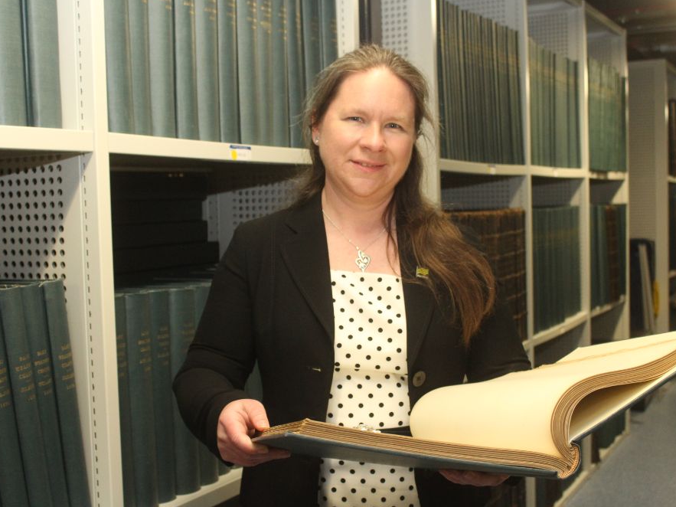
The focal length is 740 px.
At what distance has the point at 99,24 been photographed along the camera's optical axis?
1.10m

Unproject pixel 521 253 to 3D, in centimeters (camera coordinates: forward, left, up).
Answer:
(244, -61, 0)

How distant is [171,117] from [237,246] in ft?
0.82

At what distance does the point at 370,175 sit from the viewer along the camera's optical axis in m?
1.26

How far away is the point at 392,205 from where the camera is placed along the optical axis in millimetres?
1405

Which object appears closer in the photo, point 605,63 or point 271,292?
point 271,292

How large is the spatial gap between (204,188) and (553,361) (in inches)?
73.8

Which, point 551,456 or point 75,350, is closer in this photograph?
point 551,456

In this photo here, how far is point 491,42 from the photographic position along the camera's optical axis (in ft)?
7.53

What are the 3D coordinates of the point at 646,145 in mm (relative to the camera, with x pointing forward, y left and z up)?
(4535, -1901, 663)

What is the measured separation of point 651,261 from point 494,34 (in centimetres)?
266

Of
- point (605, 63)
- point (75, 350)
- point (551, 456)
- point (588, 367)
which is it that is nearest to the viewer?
point (551, 456)

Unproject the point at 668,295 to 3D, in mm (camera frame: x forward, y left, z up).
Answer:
(4698, -2112, -266)

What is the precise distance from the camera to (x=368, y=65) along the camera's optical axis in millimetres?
1286

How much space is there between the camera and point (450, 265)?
1326 mm

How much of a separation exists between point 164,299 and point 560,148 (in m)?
2.03

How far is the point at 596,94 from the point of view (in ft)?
10.8

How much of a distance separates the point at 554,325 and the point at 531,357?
1.00ft

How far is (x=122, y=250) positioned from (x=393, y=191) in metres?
0.57

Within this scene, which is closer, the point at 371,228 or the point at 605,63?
the point at 371,228

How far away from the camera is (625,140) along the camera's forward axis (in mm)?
3767

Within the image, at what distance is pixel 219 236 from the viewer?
1865mm

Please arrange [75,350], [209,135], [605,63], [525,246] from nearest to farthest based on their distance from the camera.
[75,350], [209,135], [525,246], [605,63]
